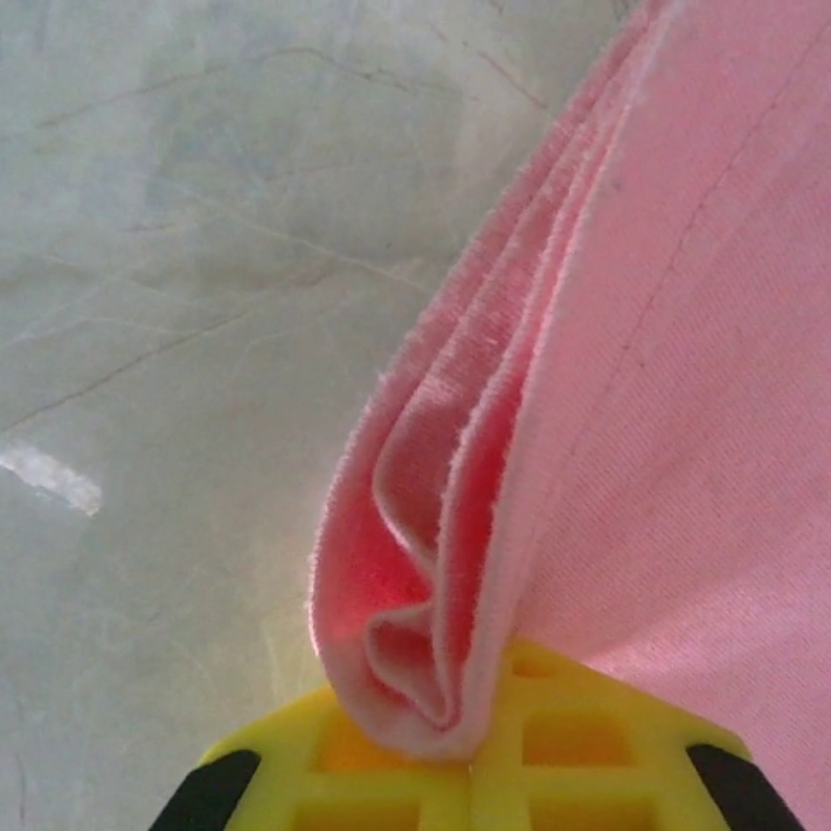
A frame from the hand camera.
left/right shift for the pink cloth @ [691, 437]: right by 27 mm
